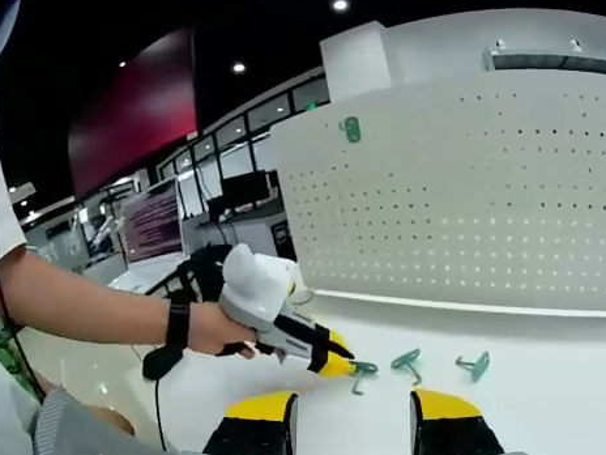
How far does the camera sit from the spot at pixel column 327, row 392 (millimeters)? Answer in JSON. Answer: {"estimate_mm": 300}
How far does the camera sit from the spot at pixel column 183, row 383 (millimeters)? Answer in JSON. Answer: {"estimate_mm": 375}
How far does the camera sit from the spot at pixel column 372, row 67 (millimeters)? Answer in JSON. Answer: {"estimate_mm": 2383}
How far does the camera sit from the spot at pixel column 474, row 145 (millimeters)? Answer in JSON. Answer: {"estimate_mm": 319}
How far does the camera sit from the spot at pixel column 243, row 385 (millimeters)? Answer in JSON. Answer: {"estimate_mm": 351}
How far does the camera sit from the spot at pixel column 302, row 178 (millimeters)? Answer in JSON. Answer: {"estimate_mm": 535}
